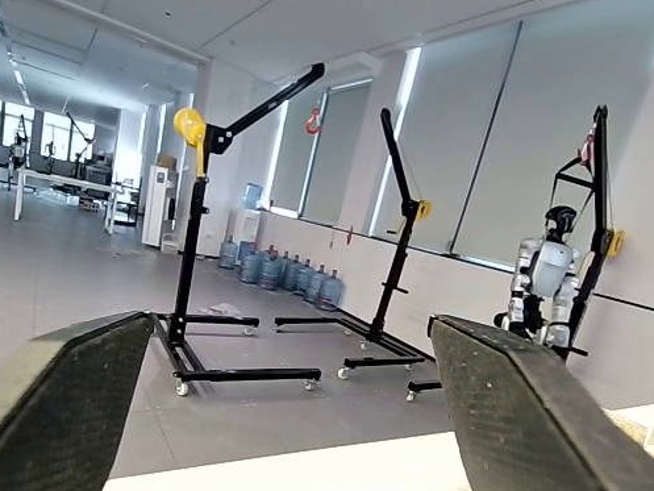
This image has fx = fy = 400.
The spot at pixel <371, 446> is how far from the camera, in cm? 55.5cm
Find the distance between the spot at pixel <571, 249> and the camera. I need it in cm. 201.0cm
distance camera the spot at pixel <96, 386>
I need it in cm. 7.1cm
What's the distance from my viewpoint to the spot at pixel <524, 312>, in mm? 1974mm
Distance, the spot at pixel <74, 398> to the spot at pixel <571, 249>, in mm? 2291mm
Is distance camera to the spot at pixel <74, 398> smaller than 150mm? yes
